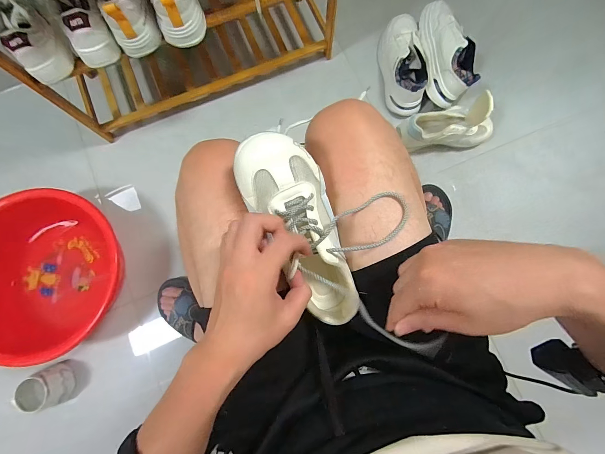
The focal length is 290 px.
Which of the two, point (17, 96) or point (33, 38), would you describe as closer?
point (33, 38)

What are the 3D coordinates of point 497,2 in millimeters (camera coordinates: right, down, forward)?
(938, -1082, 1415)

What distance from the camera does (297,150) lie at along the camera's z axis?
0.325 meters

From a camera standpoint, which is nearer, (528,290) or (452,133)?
(528,290)

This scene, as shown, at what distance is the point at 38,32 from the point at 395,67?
786 millimetres

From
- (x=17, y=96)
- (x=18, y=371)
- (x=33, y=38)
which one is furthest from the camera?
(x=17, y=96)

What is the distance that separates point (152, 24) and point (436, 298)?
0.703 metres

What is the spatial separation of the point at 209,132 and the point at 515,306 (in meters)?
0.828

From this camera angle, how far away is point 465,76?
740 millimetres

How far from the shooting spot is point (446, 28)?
0.781 m

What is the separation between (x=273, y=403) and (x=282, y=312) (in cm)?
14.7

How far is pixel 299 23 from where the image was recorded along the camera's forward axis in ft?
2.738

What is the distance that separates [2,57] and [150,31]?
268 mm

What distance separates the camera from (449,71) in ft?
2.462

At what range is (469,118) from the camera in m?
0.757

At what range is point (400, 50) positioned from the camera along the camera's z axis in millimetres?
795

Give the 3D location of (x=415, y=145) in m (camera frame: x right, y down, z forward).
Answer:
(0.299, -0.215, 0.775)

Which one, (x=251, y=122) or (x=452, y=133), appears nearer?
(x=452, y=133)

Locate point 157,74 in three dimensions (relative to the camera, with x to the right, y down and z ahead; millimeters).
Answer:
(-415, -434, 839)

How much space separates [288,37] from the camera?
0.923 m

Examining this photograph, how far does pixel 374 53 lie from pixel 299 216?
778mm

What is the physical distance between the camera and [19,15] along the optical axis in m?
0.542

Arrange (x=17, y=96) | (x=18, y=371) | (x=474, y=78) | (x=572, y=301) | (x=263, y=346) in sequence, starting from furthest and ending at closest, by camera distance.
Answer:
(x=17, y=96) → (x=18, y=371) → (x=474, y=78) → (x=263, y=346) → (x=572, y=301)
